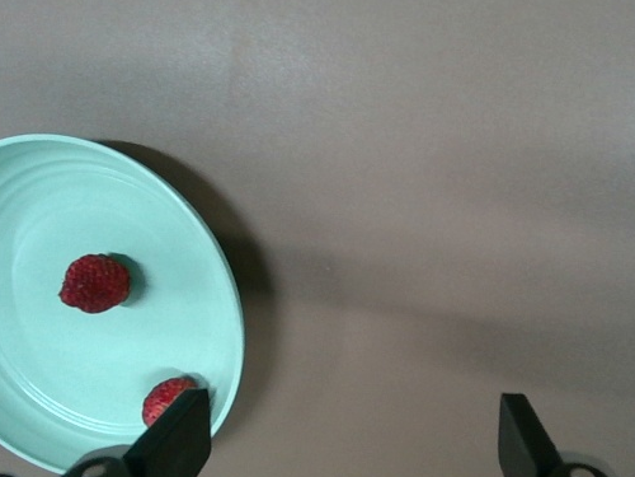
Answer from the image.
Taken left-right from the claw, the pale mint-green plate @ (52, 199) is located 17.7 cm left.
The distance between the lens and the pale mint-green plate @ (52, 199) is 27.3 cm.
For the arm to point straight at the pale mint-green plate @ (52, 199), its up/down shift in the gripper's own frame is 7.2 cm up.
